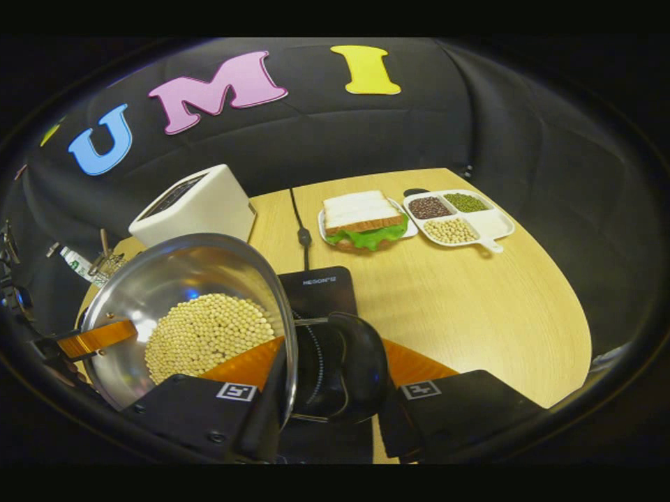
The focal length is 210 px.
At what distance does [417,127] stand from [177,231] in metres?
0.710

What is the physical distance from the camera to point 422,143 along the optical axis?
56.8cm

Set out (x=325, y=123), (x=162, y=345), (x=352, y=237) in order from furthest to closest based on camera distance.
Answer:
(x=325, y=123) → (x=352, y=237) → (x=162, y=345)

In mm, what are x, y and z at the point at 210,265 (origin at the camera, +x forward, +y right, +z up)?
(190, -128, -14)

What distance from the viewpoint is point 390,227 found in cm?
27.5

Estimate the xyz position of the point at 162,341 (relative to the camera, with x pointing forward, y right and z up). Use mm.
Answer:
(151, -197, -112)

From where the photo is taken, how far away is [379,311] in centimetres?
21.0

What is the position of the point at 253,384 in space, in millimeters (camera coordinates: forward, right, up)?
(69, -36, -66)

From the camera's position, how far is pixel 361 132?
52.9cm

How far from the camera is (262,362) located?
9.2cm

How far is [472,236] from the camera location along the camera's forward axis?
10.10 inches

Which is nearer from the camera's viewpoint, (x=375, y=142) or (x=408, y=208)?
(x=408, y=208)

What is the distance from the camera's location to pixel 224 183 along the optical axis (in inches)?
11.35

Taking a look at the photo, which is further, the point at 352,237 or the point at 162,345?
the point at 352,237

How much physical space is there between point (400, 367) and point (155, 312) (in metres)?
0.271

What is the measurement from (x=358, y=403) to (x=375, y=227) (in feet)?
0.775

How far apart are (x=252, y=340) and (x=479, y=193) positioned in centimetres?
51.0

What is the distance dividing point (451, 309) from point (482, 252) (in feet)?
0.395

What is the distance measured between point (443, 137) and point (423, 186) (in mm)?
387

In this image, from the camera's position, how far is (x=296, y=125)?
48.7 centimetres

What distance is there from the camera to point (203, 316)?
18.0 cm

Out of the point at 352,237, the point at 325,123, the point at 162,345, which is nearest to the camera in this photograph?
the point at 162,345

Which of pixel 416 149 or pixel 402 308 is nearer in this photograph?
pixel 402 308
